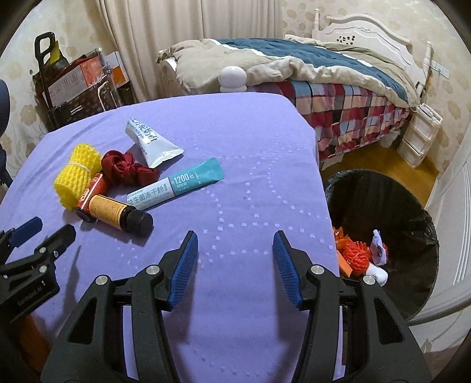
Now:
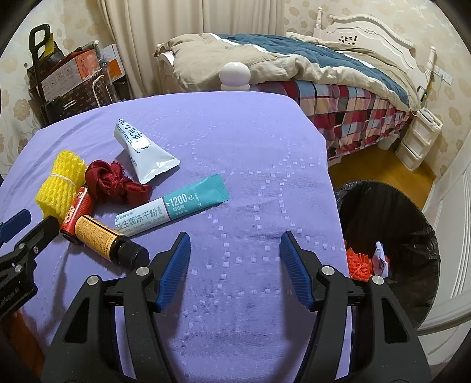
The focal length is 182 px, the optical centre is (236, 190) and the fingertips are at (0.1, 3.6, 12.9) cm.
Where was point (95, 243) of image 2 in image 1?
[107, 214]
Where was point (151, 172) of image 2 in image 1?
[158, 159]
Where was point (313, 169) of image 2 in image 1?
[300, 152]
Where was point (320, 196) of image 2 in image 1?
[305, 174]
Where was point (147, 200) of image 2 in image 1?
[155, 180]
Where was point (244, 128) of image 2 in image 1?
[239, 123]
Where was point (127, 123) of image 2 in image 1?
[137, 120]
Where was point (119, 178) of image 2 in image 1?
[131, 164]
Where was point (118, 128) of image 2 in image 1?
[130, 125]
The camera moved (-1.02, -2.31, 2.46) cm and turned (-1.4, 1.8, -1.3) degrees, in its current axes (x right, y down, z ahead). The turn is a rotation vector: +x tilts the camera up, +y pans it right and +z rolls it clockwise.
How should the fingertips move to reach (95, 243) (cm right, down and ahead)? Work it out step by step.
In image 1: (107, 214)
Lens distortion: too large to triangulate
Estimated depth ≈ 9.7 cm
Right of the camera ≈ -10.1 cm
Down from the camera ≈ 3.9 cm
From the fingertips = (right, down, depth) - fingertips = (-10.1, 3.9, 9.7) - (0.1, 3.6, 12.9) = (-10.2, 0.3, -3.2) cm
Would closing now pinch that exact spot? no
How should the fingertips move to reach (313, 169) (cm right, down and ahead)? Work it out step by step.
In image 1: (300, 152)
Lens distortion: small
With the camera's turn undone = (300, 152) rotated by (1.4, -1.8, 1.3) degrees = (295, 149)
Shift in y = 149 - 169 = -20 px
Pixels from centre = 149 - 190 = -41 px
Depth = (focal length · move down - pixels from centre · move ahead) / shift = (182 · (-2.31) - (-41) · 2.46) / (-20) = (-420.42 - (-100.86)) / (-20) = -319.56 / (-20) = 16.0 cm
Right of the camera ≈ 7.3 cm
Down from the camera ≈ -1.9 cm
From the fingertips = (right, down, depth) - fingertips = (7.3, -1.9, 16.0) - (0.1, 3.6, 12.9) = (7.2, -5.5, 3.1) cm
Would closing now pinch that exact spot? no
